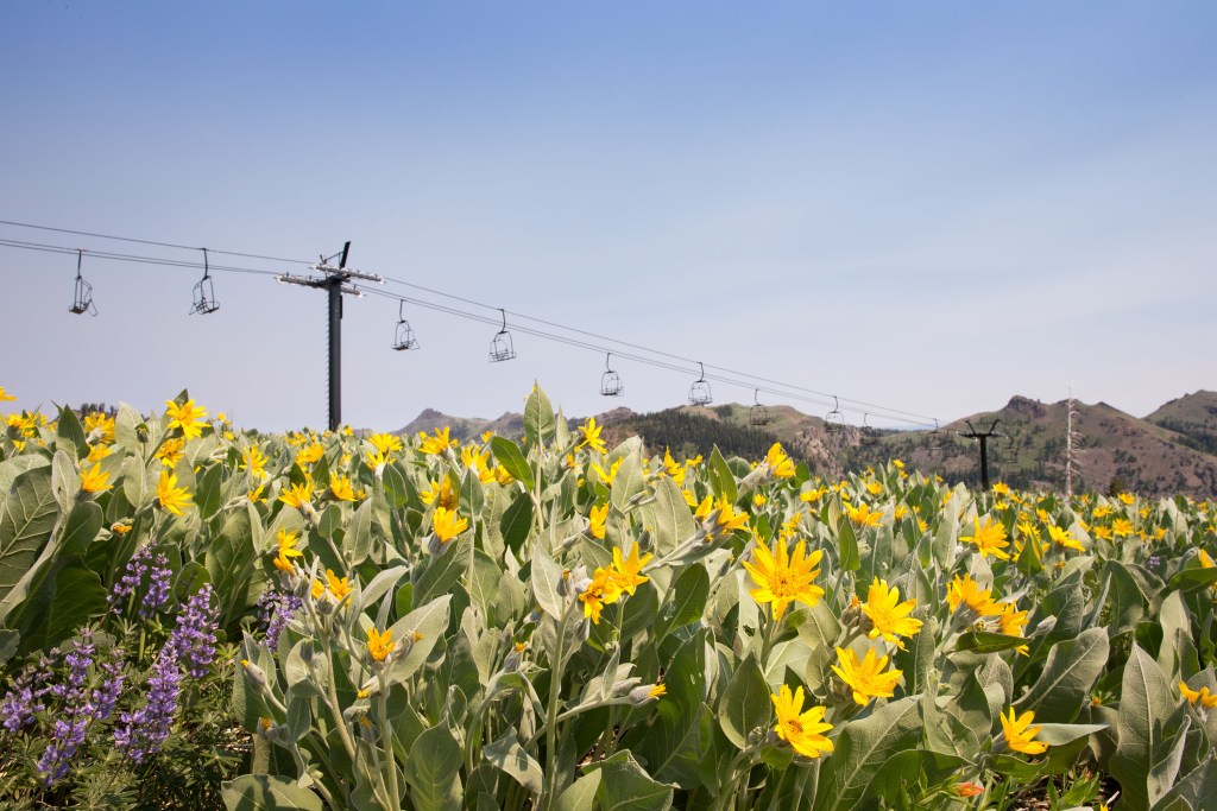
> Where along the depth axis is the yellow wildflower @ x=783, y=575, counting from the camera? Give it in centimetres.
Approx. 81.0 cm
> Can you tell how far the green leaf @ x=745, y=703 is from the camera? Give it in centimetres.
Approx. 80.2 cm
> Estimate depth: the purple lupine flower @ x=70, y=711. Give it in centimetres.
Approx. 110.2 cm
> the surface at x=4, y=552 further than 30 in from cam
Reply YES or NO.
YES
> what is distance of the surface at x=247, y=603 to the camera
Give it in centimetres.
Approx. 147.7 cm
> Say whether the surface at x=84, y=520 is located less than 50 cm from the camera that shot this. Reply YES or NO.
NO
